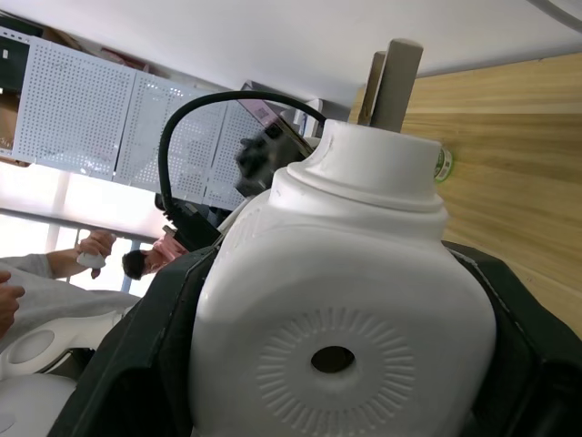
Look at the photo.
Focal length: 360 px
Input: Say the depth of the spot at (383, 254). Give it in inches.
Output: 2.4
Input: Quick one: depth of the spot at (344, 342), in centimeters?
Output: 6.5
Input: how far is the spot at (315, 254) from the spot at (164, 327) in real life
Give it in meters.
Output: 0.029
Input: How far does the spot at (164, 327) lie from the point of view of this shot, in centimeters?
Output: 6.2
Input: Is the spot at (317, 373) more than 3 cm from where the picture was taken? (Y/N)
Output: Y
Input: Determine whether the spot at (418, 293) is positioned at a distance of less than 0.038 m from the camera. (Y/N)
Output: N
